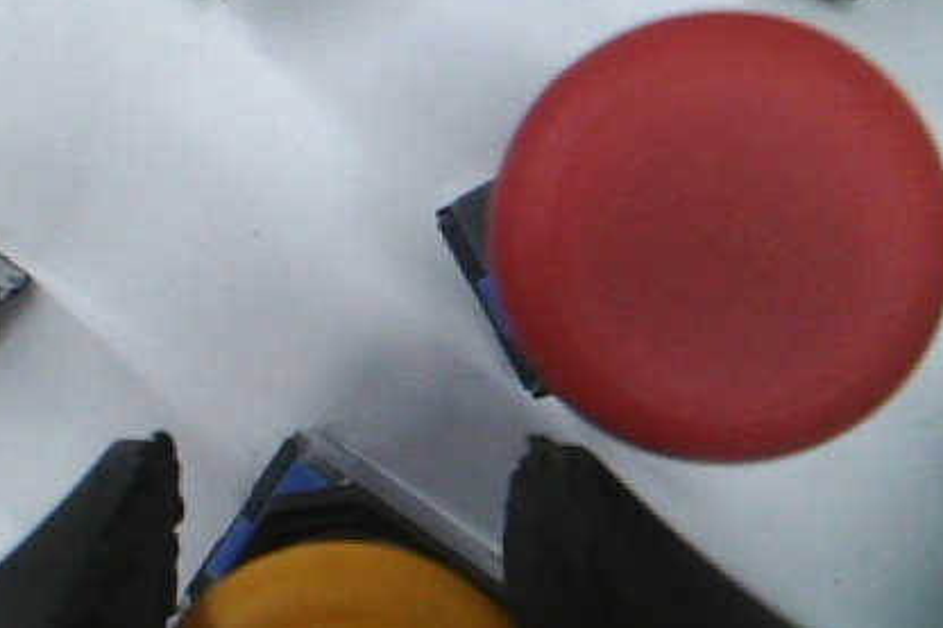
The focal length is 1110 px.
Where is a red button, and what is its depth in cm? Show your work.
Location: (724, 234)
Edge pixels: (509, 354), (926, 130)
Size in pixels = sqrt((926 - 509)**2 + (354 - 130)**2) = 473 px
Physical size ~ 3.9 cm
Distance from the camera = focal length * physical size / size in pixels = 1110 * 3.9 / 473 = 9.2 cm
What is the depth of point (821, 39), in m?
0.093
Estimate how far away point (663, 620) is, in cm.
8.5
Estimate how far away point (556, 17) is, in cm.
16.8
